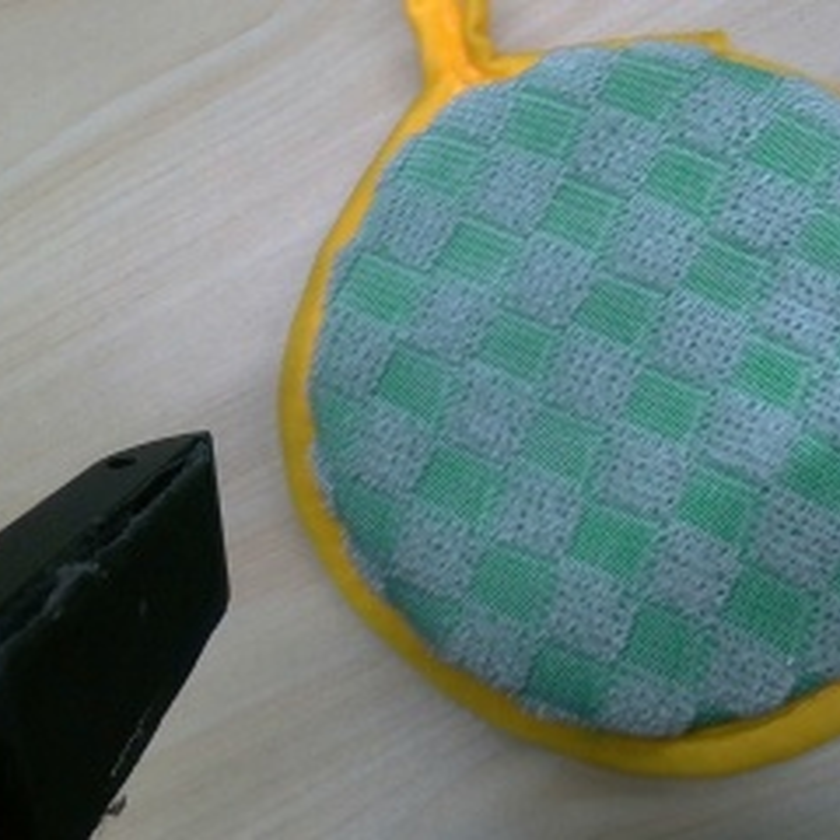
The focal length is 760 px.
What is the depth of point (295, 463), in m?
0.132
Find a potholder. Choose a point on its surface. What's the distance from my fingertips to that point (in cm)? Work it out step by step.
Where the fingertips would meet: at (586, 470), depth ≈ 11.4 cm
Potholder: at (659, 358), depth ≈ 11.3 cm
Forward = object depth - fingertip depth = 11.3 - 11.4 = -0.1 cm
Right of the fingertips ≈ 1.1 cm
Down from the fingertips ≈ -1.7 cm
Straight-line distance = √(forward² + right² + down²) = √((-0.1)² + 1.1² + (-1.7)²) = 2.0 cm
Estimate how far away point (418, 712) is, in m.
0.141
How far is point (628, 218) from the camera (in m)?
0.115
